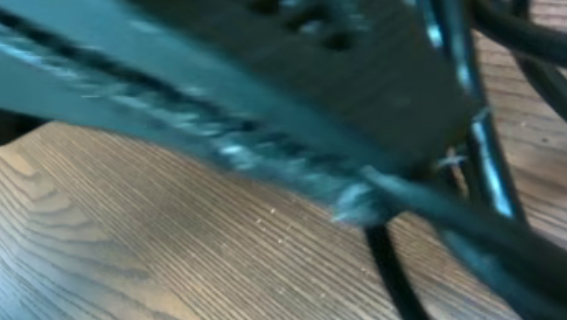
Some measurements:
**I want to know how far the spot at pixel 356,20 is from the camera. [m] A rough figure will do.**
0.07 metres

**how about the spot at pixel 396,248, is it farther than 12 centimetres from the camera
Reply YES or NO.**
YES

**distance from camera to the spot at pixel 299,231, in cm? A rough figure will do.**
31 centimetres

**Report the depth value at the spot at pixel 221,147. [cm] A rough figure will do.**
7 centimetres

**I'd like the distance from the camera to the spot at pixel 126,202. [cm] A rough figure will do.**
39 centimetres

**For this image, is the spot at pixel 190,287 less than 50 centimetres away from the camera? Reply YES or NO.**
YES

